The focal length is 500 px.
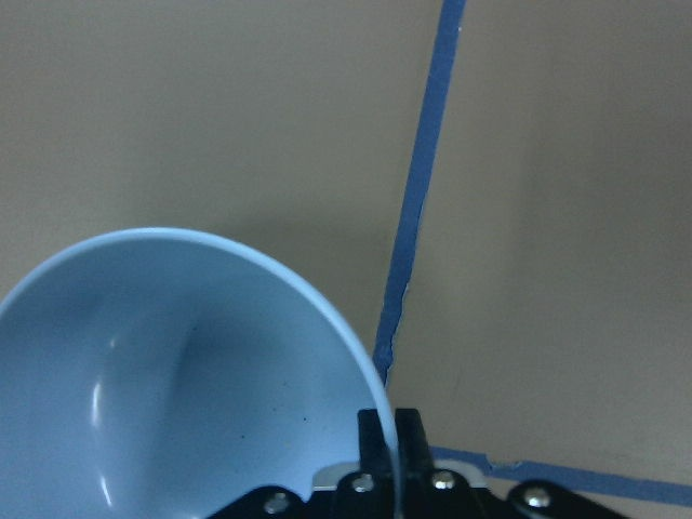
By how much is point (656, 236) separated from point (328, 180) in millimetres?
144

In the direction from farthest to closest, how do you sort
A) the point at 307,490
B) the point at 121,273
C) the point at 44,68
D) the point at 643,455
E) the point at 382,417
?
the point at 643,455, the point at 44,68, the point at 121,273, the point at 382,417, the point at 307,490

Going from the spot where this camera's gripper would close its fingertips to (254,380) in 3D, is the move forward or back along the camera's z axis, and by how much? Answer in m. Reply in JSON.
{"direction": "forward", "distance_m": 0.024}

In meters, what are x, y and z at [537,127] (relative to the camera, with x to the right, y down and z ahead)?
(0.079, -0.055, 0.210)

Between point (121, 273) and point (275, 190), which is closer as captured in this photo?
point (121, 273)

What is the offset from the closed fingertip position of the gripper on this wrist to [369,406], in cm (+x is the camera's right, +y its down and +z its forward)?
(-0.6, -1.0, 0.5)

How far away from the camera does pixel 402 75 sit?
0.206 meters

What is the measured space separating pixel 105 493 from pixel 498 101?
0.694 feet

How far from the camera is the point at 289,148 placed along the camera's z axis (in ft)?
0.668

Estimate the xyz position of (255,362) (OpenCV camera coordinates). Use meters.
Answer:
(-0.035, 0.038, 0.183)

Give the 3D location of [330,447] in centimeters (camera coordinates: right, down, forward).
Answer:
(-0.5, 5.0, 13.3)

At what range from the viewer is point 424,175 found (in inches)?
8.17

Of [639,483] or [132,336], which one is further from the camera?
[639,483]

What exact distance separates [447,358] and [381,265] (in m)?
0.048

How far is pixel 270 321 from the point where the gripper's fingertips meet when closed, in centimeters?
5.6

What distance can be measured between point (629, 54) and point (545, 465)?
179 millimetres

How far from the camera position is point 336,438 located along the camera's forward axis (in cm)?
17.7

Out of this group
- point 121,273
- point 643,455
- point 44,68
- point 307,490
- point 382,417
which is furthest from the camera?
point 643,455

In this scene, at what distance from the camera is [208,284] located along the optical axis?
0.557ft

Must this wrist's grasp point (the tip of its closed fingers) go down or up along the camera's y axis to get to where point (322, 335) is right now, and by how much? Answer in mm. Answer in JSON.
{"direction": "up", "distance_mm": 32}

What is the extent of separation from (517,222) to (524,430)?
3.52 inches

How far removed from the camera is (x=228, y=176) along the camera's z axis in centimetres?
20.2

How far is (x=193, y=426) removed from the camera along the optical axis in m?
0.186

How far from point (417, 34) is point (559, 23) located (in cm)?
6.0

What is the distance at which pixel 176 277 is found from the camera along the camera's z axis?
0.544 ft

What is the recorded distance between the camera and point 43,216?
0.199 m
